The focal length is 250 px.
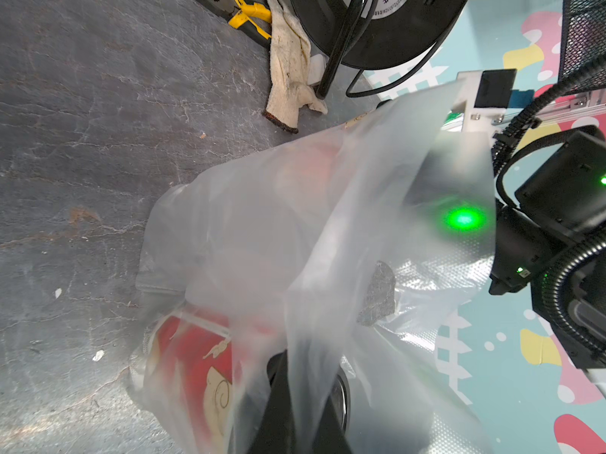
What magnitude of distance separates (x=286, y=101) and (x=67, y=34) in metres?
0.244

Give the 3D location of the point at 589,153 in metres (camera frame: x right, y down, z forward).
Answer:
(0.189, -0.046, 0.170)

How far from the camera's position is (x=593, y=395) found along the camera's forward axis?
0.552 meters

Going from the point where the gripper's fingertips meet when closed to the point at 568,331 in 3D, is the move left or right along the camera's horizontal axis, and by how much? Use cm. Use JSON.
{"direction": "right", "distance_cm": 20.6}

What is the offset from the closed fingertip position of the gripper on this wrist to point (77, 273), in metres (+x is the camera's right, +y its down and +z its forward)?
(-0.182, -0.013, 0.107)

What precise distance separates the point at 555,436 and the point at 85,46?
1003mm

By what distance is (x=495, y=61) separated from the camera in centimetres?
58.5

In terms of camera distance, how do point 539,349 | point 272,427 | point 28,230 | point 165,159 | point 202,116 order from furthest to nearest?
1. point 539,349
2. point 202,116
3. point 165,159
4. point 28,230
5. point 272,427

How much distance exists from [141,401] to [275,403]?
22.7 cm

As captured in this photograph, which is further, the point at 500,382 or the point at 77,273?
the point at 500,382

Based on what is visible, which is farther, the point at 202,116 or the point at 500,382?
the point at 500,382

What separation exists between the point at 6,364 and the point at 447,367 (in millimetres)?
870

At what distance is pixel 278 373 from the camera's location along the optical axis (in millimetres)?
80

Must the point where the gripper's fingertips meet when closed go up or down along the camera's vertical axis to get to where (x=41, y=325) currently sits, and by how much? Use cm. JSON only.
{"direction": "down", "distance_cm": 2.1}

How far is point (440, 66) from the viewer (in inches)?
24.22

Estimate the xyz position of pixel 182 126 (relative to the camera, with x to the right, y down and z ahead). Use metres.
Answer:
(-0.131, -0.103, 0.271)

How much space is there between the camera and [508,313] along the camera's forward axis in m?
0.665

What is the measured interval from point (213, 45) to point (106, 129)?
0.165 meters

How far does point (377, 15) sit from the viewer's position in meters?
0.339

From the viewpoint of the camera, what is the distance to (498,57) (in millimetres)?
573

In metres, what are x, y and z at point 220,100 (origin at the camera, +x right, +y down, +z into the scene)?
(-0.102, -0.146, 0.307)

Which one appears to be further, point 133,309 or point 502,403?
point 502,403

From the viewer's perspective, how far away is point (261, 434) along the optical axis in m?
0.061

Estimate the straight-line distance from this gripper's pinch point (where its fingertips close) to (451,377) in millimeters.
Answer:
819

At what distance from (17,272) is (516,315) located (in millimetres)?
899

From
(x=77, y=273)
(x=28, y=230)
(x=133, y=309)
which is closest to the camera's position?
(x=28, y=230)

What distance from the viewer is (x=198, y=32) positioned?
0.288 m
